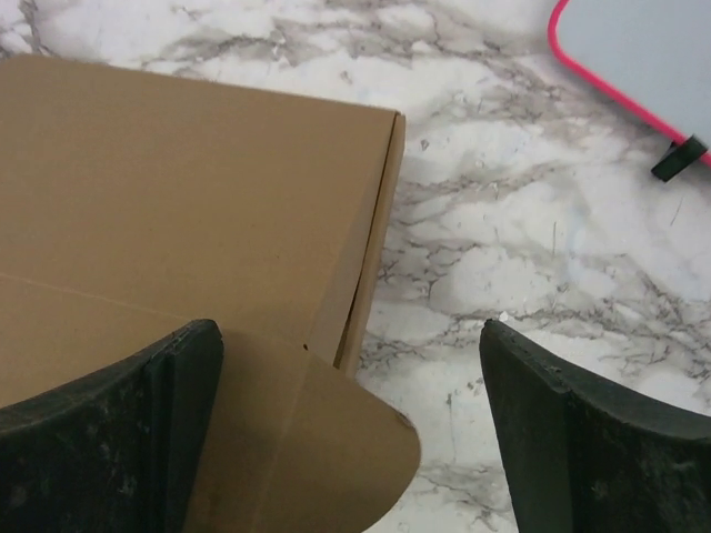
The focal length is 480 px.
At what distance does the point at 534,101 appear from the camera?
1.125 ft

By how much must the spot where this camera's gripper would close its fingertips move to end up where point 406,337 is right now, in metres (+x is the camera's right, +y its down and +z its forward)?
(0.036, 0.027, 0.173)

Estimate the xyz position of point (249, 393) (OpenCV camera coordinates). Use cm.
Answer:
(-3.3, 3.9, 14.9)

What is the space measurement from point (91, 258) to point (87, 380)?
4.13 inches

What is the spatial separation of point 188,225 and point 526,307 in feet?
0.724

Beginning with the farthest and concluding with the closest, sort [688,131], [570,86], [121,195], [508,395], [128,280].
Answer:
[570,86], [688,131], [121,195], [128,280], [508,395]

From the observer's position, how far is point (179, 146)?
0.802ft

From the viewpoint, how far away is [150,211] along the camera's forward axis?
207 millimetres

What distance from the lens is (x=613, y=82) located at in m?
0.312

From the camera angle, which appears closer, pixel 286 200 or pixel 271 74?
pixel 286 200

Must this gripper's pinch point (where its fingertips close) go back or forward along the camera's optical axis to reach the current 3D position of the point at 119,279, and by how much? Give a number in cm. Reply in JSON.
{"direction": "forward", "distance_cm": 3.1}

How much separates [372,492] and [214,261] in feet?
0.336

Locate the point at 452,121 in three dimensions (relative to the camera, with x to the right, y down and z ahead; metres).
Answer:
(0.070, -0.105, 0.347)

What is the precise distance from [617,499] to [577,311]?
270 mm

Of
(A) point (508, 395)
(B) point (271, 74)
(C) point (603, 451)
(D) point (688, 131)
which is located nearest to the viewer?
(C) point (603, 451)

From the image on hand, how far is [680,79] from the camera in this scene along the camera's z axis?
28.9 cm

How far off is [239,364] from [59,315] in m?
0.067

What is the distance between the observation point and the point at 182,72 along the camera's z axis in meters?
0.377

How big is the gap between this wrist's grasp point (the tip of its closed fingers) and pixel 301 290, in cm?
3.8

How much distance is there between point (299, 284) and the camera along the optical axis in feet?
0.600

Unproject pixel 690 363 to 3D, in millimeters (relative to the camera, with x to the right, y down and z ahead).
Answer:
(215, 62, 300)

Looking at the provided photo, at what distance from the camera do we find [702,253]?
312 millimetres

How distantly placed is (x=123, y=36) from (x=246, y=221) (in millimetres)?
282

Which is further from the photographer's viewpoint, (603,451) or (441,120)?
(441,120)

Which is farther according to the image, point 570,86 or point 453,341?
point 570,86

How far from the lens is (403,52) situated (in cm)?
36.0

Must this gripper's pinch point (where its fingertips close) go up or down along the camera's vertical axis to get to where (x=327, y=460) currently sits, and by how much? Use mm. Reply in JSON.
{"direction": "down", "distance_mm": 38}
